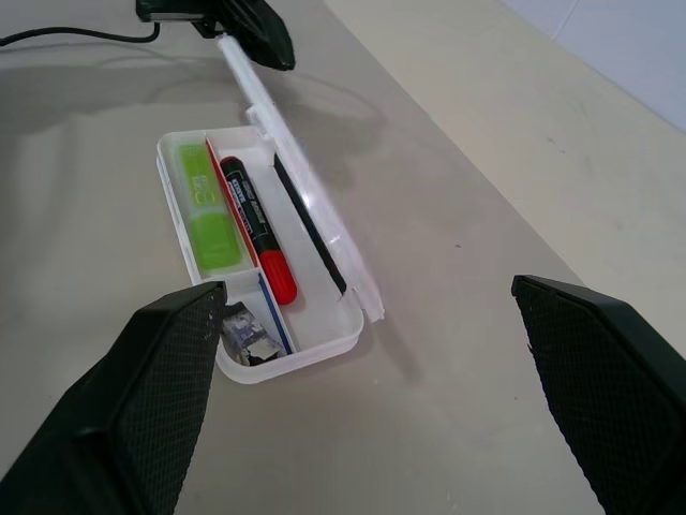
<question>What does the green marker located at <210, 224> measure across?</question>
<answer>about 2.5 centimeters</answer>
